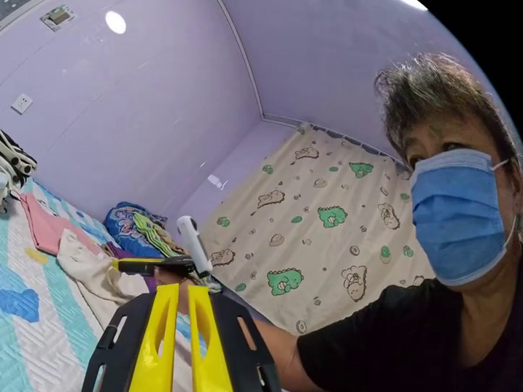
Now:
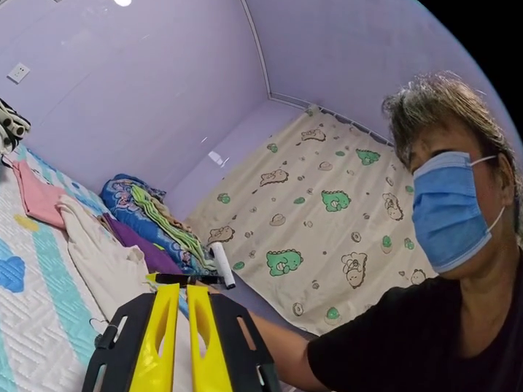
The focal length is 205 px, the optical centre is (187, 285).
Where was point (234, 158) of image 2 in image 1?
[232, 181]
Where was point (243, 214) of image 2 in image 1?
[242, 237]
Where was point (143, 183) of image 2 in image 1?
[144, 210]
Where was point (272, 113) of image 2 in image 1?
[266, 134]
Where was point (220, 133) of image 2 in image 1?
[217, 158]
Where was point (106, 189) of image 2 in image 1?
[110, 217]
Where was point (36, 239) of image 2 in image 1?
[46, 272]
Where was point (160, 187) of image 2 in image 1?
[162, 213]
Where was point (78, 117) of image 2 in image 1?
[80, 148]
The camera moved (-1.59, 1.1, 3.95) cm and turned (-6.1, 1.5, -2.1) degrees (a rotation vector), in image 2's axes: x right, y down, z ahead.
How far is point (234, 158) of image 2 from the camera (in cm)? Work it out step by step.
In image 1: (232, 181)
Lens distortion: too large to triangulate
Depth by eye: about 191.9 cm
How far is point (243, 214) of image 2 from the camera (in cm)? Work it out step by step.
In image 1: (242, 237)
Lens distortion: small
With the camera's turn undone = (242, 237) rotated by (6.1, -1.5, 2.1) degrees = (240, 216)
Disparity in x = 240 - 243 = -3 px, too small to triangulate
Depth by eye: about 171.3 cm
